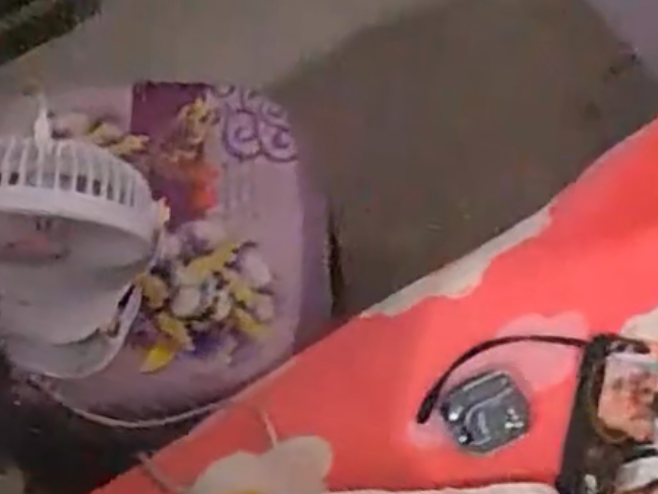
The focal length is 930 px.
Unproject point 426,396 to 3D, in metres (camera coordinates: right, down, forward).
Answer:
(0.068, 0.105, 0.649)

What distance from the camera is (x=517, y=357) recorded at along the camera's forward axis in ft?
2.171

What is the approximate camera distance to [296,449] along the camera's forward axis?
63.3 centimetres

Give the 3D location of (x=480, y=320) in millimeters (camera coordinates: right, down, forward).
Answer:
(109, 53, 671)

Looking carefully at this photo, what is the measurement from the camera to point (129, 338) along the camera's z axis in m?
0.737

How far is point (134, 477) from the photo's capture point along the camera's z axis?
66.7 cm

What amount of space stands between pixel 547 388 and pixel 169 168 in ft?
1.177

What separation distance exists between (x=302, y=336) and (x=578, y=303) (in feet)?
0.700

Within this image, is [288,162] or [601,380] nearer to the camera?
[601,380]

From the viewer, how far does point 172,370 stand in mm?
724

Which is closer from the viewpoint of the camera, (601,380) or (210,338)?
(601,380)

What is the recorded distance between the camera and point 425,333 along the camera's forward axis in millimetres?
677

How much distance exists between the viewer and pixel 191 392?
0.711 metres

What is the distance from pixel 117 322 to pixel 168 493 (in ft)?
0.502

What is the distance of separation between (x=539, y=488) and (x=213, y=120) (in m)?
0.405

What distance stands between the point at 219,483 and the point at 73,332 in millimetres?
167

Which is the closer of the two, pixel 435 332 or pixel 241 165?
pixel 435 332

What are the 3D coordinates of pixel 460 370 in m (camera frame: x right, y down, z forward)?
(0.092, 0.087, 0.653)

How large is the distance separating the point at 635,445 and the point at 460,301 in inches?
6.24

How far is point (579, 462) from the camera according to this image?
650 mm

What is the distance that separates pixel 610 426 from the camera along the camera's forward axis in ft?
2.144
